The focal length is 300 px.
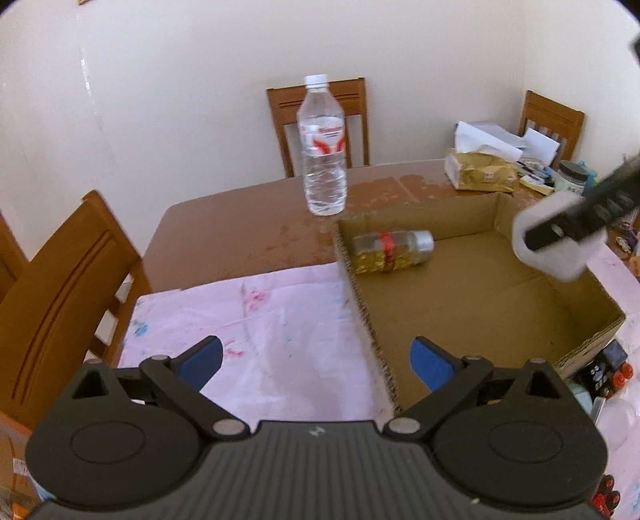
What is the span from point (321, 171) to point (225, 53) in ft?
2.934

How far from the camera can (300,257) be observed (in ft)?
1.332

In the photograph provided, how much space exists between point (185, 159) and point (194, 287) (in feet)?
3.237

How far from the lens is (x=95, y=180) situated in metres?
1.069

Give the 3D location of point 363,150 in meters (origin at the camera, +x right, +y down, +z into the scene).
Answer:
(0.194, -0.495, 1.172)

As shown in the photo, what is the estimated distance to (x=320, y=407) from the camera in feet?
0.787

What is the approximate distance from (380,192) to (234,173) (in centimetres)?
87.9

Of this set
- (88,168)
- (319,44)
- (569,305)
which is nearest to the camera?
(569,305)

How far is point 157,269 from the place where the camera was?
425mm

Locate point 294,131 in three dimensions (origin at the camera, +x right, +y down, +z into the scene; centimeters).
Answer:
(-8.8, -54.6, 109.5)

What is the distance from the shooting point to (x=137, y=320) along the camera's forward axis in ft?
1.112

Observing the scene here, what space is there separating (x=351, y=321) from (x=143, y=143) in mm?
1214

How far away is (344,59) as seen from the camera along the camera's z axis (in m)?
0.975

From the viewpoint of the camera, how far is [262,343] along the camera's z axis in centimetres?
29.8

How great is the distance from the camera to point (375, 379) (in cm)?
22.2

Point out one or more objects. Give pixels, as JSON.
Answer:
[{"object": "open cardboard box", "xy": [368, 320]}]

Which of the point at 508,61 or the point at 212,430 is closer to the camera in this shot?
the point at 212,430

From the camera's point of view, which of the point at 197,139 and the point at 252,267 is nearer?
the point at 252,267
